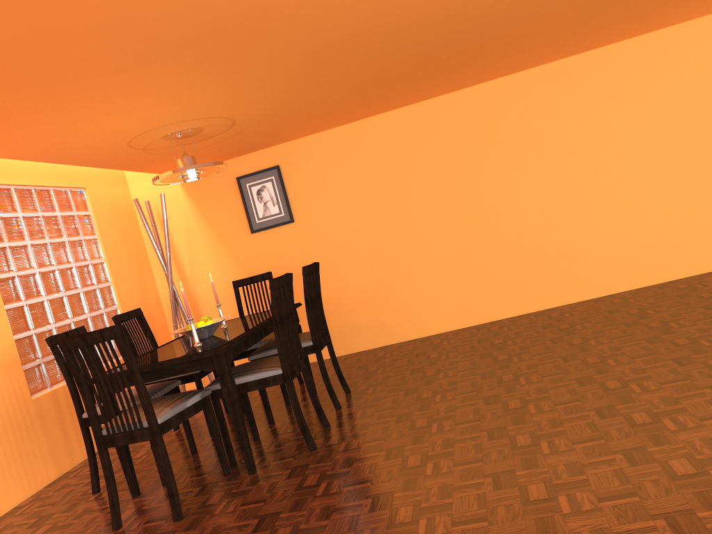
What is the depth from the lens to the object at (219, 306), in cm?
352.4
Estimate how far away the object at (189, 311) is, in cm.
297.7
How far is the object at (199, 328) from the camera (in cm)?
325.6
